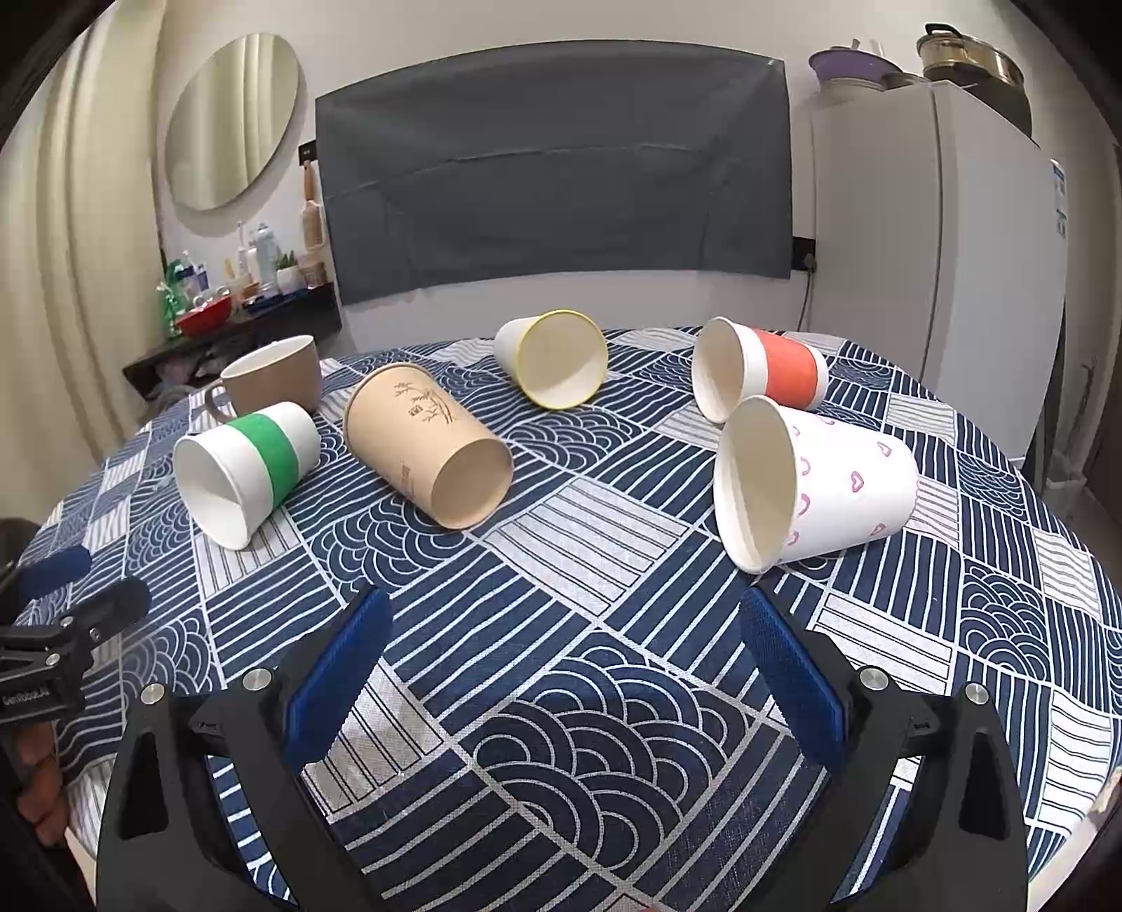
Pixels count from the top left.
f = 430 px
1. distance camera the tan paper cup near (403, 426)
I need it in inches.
8 inches
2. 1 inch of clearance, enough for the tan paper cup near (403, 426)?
No
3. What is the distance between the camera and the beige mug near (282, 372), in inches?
12 inches
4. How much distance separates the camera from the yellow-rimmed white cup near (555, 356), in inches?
12 inches
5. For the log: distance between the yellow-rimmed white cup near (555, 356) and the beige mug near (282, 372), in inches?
9 inches
